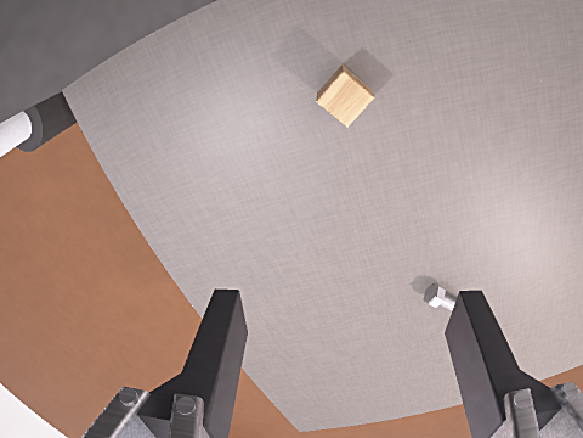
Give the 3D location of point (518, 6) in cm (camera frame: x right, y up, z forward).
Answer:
(25.3, 24.4, 30.9)

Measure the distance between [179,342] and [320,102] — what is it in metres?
1.882

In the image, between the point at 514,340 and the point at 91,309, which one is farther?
the point at 91,309

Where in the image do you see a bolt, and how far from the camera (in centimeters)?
[439, 297], 51.4 centimeters

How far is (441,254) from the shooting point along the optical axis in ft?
1.663

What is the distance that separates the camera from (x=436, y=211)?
1.535 ft

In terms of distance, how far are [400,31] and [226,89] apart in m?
0.209

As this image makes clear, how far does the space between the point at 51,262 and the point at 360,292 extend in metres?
1.825

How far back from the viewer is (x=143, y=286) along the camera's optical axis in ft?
5.573

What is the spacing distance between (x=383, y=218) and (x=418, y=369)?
1.257ft

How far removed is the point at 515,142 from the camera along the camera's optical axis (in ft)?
1.314

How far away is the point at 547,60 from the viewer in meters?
0.336

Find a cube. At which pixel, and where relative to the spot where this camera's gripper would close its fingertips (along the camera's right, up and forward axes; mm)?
(344, 95), offset (35, 157, 245)

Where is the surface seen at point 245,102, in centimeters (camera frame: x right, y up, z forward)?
(-5.5, 13.6, 41.3)

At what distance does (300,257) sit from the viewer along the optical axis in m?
0.531

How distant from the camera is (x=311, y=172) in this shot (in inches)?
17.92

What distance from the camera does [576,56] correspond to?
0.324 m

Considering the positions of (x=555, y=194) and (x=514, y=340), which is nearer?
(x=555, y=194)
